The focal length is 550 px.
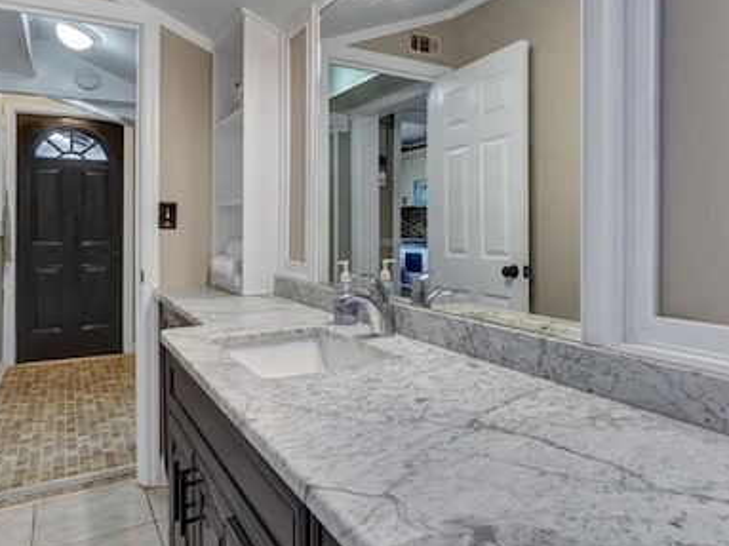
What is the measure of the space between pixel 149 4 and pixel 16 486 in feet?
7.26

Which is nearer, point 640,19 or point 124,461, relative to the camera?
point 640,19

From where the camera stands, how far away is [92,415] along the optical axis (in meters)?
3.47

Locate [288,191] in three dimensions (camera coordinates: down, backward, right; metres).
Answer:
(-0.36, -2.38, -0.33)

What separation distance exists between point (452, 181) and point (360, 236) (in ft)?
1.68

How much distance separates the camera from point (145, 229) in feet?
8.45

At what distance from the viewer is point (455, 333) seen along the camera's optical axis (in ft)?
4.28

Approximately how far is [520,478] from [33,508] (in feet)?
7.82

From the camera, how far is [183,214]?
272 centimetres

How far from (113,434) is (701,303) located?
3123mm

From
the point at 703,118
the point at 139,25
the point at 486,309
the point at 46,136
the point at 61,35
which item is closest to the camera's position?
the point at 703,118

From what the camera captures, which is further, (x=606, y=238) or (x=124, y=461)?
(x=124, y=461)

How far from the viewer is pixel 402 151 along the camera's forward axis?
1.61 meters

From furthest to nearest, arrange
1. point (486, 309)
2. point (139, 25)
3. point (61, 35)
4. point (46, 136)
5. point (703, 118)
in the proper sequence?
point (46, 136) > point (61, 35) > point (139, 25) > point (486, 309) > point (703, 118)

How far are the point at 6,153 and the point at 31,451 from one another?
2566mm

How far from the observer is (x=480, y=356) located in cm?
122

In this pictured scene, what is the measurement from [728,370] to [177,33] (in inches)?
104

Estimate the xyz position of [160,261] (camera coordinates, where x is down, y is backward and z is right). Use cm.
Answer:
(-6, -265, -96)

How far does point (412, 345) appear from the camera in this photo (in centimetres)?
140

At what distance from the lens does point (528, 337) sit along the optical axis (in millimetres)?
1089

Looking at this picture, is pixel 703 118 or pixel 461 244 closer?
pixel 703 118

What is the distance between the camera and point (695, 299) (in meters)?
0.82

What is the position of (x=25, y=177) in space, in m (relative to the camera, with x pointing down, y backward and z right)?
(-0.78, -4.51, -2.73)
